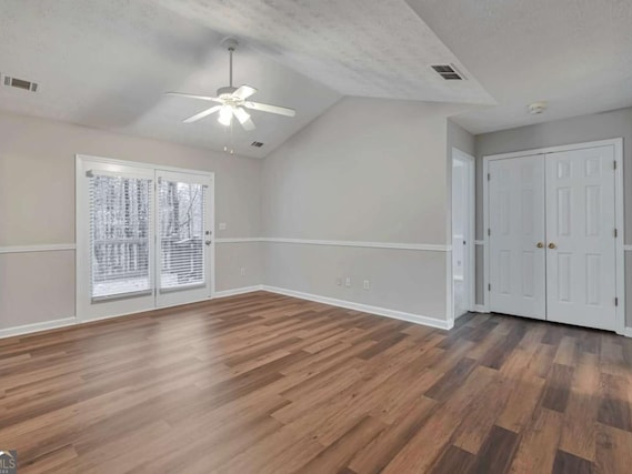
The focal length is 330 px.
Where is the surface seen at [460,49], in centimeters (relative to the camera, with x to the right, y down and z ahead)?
(105, -137, 246)

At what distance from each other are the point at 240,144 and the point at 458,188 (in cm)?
365

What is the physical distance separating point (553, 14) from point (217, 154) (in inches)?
185

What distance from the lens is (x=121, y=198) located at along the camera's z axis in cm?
442

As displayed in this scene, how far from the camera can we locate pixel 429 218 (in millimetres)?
4090

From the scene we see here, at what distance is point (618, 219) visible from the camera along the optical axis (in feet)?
12.4

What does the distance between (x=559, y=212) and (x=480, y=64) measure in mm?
2420

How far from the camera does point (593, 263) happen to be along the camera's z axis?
3934 mm

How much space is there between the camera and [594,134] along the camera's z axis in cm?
391

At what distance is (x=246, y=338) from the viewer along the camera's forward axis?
3.59 meters

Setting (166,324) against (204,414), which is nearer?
(204,414)

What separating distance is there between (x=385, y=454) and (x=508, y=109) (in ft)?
12.0

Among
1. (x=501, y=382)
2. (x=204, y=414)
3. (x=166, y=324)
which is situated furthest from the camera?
(x=166, y=324)

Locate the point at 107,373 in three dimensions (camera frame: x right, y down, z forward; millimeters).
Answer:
(-1767, 1153, 2690)

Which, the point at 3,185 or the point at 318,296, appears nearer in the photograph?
the point at 3,185

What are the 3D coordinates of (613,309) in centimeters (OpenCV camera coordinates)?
(330, 80, 381)

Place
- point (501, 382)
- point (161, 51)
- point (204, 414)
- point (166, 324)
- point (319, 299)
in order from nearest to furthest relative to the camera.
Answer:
1. point (204, 414)
2. point (501, 382)
3. point (161, 51)
4. point (166, 324)
5. point (319, 299)

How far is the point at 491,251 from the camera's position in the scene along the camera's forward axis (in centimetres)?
461

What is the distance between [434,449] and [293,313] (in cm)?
289

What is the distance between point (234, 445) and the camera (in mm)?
1835

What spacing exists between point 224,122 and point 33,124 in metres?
2.41

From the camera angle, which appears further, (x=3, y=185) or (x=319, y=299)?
(x=319, y=299)

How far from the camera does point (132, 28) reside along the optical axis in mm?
2813
